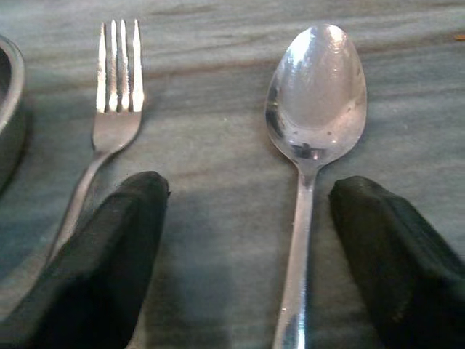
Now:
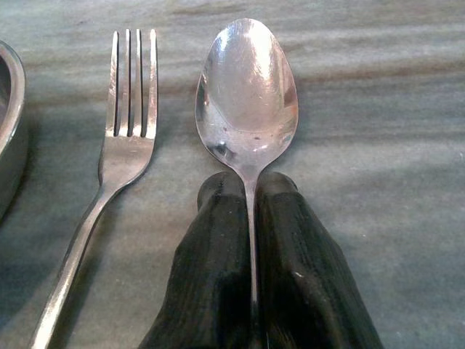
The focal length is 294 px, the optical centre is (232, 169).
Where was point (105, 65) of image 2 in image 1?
[91, 58]
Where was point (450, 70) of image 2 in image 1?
[385, 49]
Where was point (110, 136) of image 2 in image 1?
[101, 112]
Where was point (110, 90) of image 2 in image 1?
[99, 73]
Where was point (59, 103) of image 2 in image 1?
[50, 91]
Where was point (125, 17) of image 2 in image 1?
[106, 19]
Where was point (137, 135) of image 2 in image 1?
[125, 110]
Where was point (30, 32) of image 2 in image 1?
[16, 34]
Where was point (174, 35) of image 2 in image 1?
[153, 32]
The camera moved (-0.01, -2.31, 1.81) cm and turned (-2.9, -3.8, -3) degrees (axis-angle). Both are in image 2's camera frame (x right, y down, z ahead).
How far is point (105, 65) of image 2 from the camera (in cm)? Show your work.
Same point in image 1: (91, 58)
Lens distortion: small
Corrected for the turn = (91, 58) rotated by (2.9, 3.8, 3) degrees = (118, 37)
Disparity in y = 37 - 65 = -28 px
Pixels from centre = 37 - 169 = -132 px
Depth = (focal length * move down - pixels from centre * move ahead) / disparity = (294 * (-2.31) - (-132) * 1.81) / (-28) = (-679.14 - (-238.92)) / (-28) = -440.22 / (-28) = 15.7 cm
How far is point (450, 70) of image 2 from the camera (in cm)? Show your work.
Same point in image 1: (385, 49)
Lens distortion: small
Corrected for the turn = (385, 49) rotated by (2.9, 3.8, 3) degrees = (421, 35)
Disparity in y = 35 - 70 = -35 px
Pixels from centre = 35 - 169 = -134 px
Depth = (focal length * move down - pixels from centre * move ahead) / disparity = (294 * (-2.31) - (-134) * 1.81) / (-35) = (-679.14 - (-242.54)) / (-35) = -436.6 / (-35) = 12.5 cm
